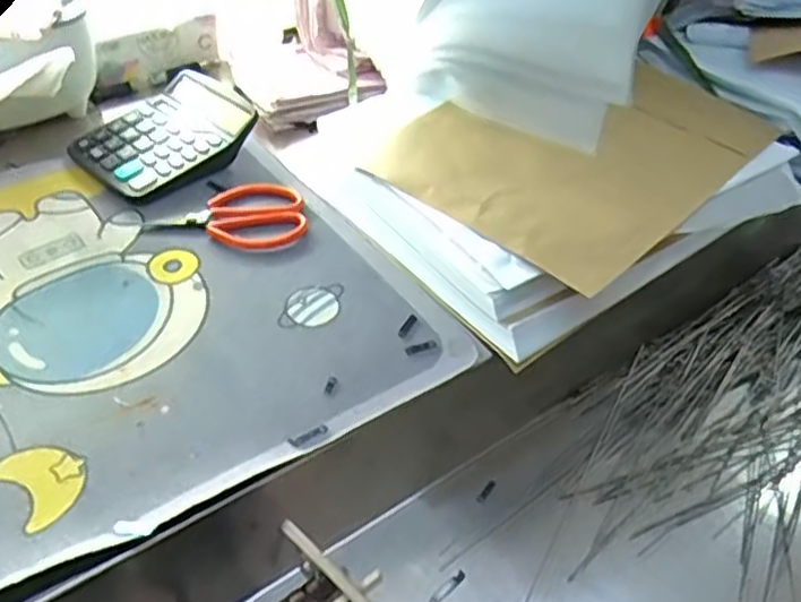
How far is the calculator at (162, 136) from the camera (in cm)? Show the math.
Edge pixels: (102, 183), (240, 94)
True size across the view ≈ 14.9 cm
Size in pixels = √((240 − 102)² + (183 − 94)²) = 164 px
Focal length ≈ 760 px
Depth = focal length × true size / size in pixels = 760 × 14.9 / 164 = 69.0 cm
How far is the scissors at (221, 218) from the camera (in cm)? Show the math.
Edge pixels: (143, 223), (308, 222)
True size across the view ≈ 13.5 cm
Size in pixels = √((308 − 143)² + (223 − 222)²) = 165 px
Depth = focal length × true size / size in pixels = 760 × 13.5 / 165 = 62.2 cm
